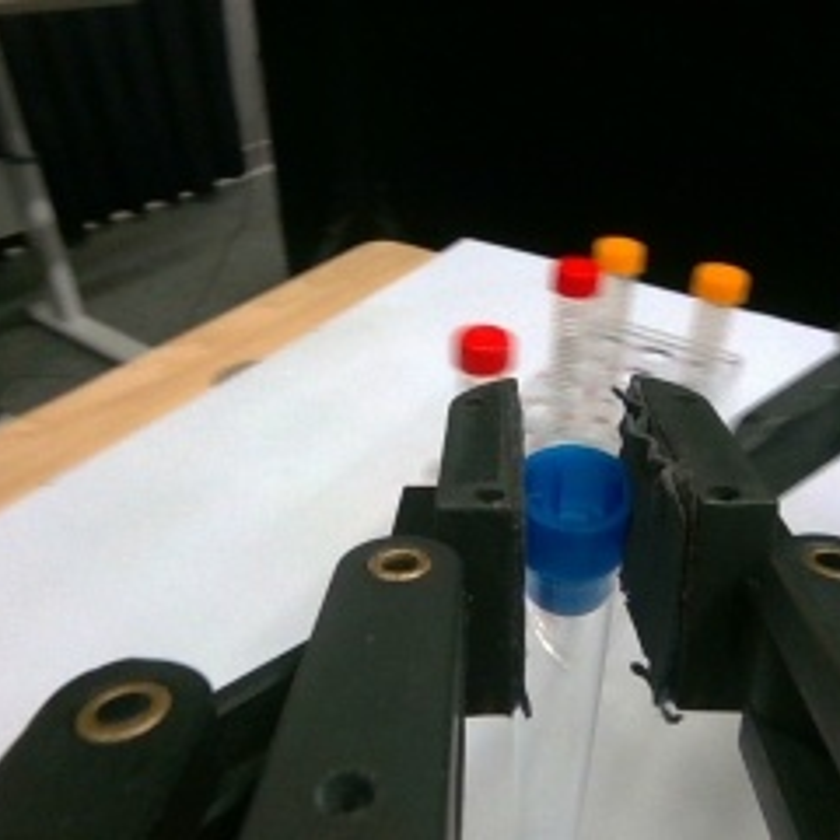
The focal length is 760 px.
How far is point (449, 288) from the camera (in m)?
0.586
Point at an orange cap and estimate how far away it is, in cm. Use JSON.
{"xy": [719, 281], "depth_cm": 33.2}
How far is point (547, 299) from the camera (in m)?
0.577
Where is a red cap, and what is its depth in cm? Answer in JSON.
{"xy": [481, 337], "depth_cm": 26.7}
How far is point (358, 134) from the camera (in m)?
1.441
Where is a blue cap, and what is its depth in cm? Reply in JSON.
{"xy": [575, 474], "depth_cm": 9.9}
